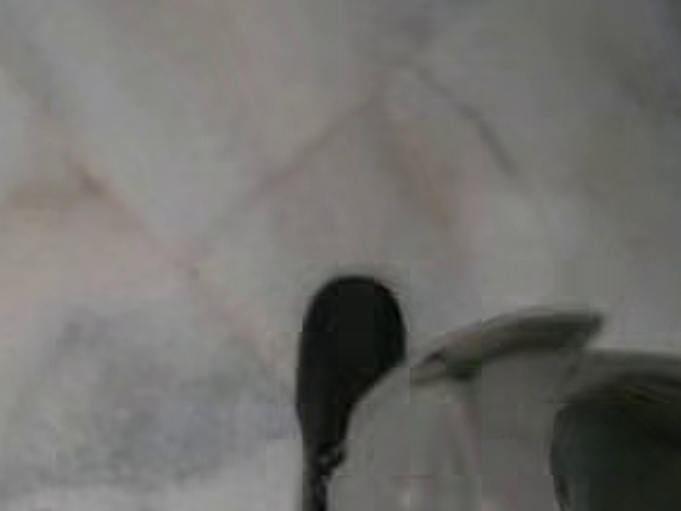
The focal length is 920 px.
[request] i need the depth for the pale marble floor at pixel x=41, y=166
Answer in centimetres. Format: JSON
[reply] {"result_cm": 60.6}
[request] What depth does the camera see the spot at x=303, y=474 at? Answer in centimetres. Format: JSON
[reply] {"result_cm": 61.1}
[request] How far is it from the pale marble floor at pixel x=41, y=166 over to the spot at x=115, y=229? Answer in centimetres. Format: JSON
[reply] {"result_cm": 6.6}
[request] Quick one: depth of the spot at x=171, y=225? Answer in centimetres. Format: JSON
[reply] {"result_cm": 61.1}
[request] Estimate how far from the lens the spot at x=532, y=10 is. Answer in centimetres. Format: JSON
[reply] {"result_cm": 62.3}
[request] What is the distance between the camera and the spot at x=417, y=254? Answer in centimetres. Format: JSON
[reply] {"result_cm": 62.0}
